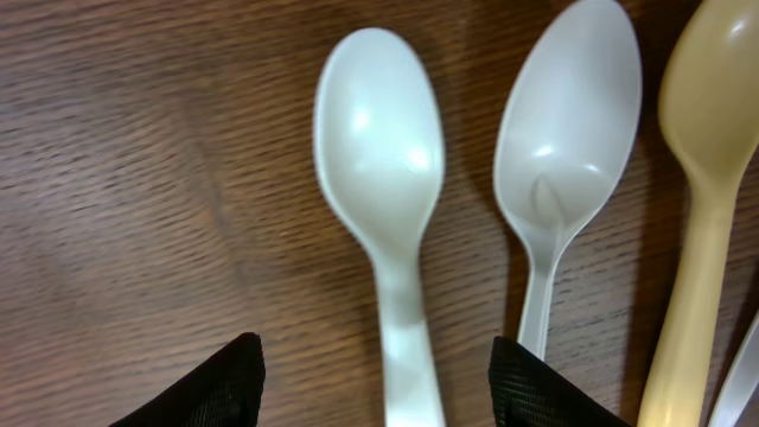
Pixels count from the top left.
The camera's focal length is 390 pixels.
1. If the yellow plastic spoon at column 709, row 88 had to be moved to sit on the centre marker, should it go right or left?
left
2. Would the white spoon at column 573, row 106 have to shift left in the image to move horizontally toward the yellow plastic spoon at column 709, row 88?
no
